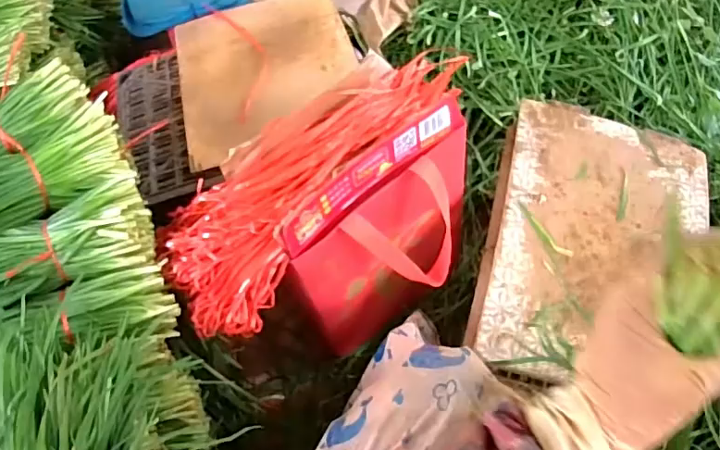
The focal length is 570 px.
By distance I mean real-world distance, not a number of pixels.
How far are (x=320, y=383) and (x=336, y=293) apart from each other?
0.880ft

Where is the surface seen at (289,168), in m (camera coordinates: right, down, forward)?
(-0.080, -0.065, 0.649)

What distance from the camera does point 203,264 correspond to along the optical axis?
1.971 ft

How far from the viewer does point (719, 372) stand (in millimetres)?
233

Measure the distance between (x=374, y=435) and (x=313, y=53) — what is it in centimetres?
67.2

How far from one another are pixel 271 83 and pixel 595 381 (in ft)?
2.52

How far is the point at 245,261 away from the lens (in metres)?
0.61

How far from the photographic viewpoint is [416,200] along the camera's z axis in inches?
29.28

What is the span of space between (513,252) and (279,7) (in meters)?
0.61

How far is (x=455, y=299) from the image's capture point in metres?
0.98

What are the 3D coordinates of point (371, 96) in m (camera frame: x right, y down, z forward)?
(0.016, -0.161, 0.695)

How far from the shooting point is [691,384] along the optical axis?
0.23 m

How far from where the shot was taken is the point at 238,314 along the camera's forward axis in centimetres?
59.9

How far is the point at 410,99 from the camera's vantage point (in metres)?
0.71

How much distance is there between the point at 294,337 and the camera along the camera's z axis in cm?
104.0

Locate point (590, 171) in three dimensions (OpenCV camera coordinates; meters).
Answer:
(0.344, -0.092, 0.800)
